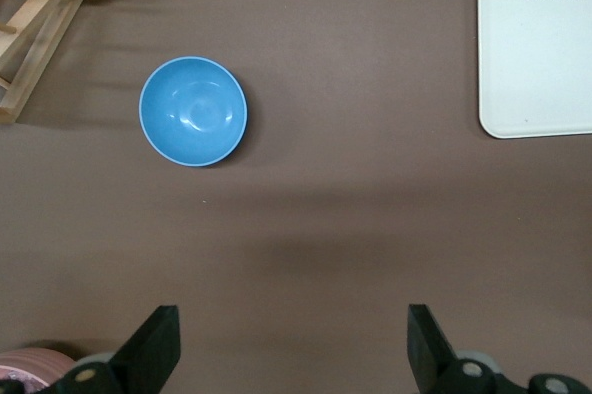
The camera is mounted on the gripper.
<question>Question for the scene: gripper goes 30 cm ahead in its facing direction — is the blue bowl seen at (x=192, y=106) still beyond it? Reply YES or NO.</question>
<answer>YES</answer>
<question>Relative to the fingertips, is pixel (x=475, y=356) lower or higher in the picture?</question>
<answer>lower</answer>
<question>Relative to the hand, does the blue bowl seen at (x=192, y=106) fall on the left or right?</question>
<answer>left</answer>
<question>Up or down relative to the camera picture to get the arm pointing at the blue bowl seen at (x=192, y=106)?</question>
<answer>up</answer>
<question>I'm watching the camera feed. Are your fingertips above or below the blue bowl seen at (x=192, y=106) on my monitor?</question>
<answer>below</answer>
